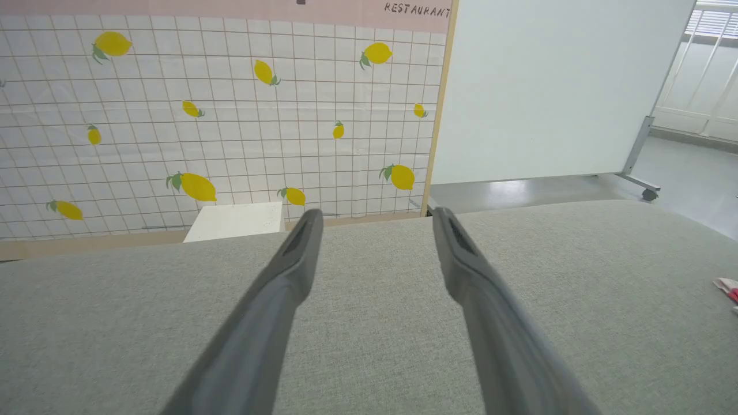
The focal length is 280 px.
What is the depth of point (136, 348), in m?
0.197
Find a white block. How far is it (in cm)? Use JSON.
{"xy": [236, 222], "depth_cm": 73.3}
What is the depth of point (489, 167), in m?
1.175
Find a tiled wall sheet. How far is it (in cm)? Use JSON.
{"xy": [202, 115], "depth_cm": 67.6}
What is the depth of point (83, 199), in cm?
69.8
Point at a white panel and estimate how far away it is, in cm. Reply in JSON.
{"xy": [548, 86], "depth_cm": 106.0}
